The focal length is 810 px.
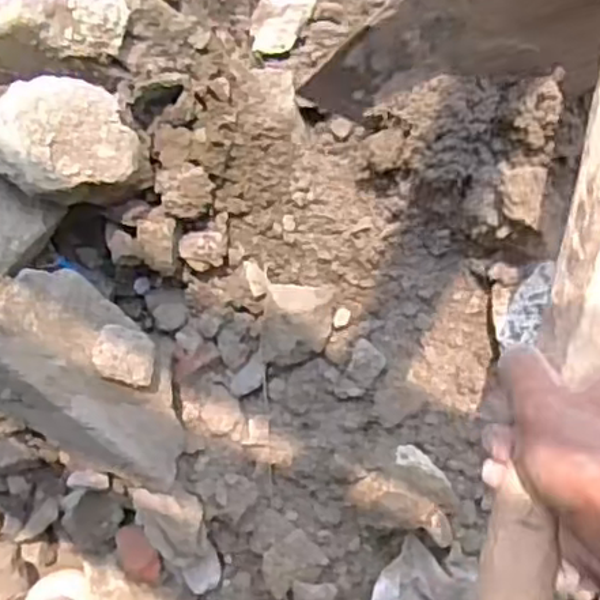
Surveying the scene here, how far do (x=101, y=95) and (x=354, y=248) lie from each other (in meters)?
0.24

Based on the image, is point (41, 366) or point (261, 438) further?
point (261, 438)

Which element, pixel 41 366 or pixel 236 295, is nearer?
pixel 41 366

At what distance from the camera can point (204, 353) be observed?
0.72 metres

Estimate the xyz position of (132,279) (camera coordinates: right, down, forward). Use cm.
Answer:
(-15.3, -1.9, 73.2)

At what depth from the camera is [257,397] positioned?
2.320 ft

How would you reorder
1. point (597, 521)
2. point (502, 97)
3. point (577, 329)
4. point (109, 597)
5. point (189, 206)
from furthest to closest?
point (109, 597)
point (189, 206)
point (502, 97)
point (577, 329)
point (597, 521)

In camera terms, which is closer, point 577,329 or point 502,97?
point 577,329

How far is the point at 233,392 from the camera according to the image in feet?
2.33

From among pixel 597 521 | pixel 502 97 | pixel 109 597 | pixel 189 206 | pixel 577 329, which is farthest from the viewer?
pixel 109 597

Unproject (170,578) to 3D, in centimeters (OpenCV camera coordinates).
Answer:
(-11.8, 25.4, 74.1)

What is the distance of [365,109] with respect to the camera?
0.61 m

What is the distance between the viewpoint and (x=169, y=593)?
742 millimetres

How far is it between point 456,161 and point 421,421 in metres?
0.23

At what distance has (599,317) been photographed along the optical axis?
0.41 metres

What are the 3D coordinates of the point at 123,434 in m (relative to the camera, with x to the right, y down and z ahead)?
(-0.139, 0.106, 0.632)

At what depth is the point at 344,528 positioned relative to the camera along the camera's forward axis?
29.05 inches

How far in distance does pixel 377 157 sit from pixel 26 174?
0.850 ft

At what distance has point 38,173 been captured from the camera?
1.855ft

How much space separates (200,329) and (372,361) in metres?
0.16

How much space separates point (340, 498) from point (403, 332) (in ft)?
0.53

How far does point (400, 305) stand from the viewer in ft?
2.29

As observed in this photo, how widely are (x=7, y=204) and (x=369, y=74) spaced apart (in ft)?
0.94
